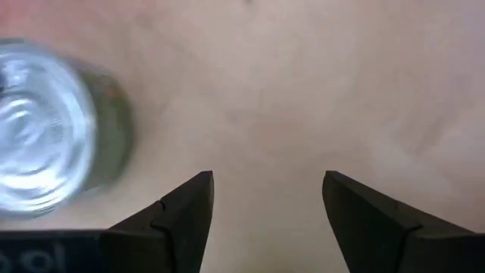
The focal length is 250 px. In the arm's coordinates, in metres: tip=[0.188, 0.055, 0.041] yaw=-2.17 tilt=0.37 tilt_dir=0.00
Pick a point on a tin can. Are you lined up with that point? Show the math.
Tin can: pixel (45, 136)
Spot straight below the gripper: (274, 165)
Error right in the image ~ -0.110 m
Error up in the image ~ 0.018 m
Image right, in the arm's axes = (cos(yaw), sin(yaw)) = (cos(-2.17), sin(-2.17)) = (-0.564, -0.826)
Image up, in the arm's axes = (-sin(yaw), cos(yaw)) = (0.826, -0.564)
Move = error right * image right + error up * image up = -0.110 * (-0.564, -0.826) + 0.018 * (0.826, -0.564) = (0.077, 0.081) m
Target = tip + move = (0.188, 0.055) + (0.077, 0.081) = (0.265, 0.136) m
Length of the move = sqrt(0.077**2 + 0.081**2) = 0.112 m
Lined up (within 0.02 m)? 0.112 >= 0.02, so no
